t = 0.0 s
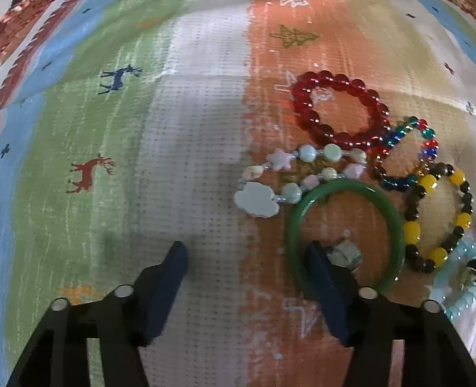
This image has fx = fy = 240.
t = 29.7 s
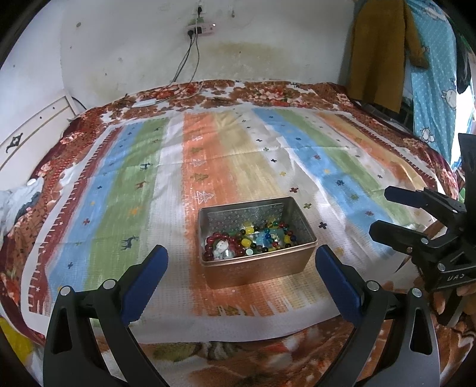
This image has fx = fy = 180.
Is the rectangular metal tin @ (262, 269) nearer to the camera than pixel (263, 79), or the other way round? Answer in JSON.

{"answer": "rectangular metal tin @ (262, 269)"}

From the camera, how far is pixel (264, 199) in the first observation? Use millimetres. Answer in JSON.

{"answer_mm": 120}

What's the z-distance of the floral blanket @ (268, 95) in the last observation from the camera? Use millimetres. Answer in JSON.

{"answer_mm": 943}

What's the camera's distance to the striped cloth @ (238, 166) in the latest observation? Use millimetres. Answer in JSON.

{"answer_mm": 443}

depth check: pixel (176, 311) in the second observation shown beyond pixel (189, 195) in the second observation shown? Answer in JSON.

{"answer": false}

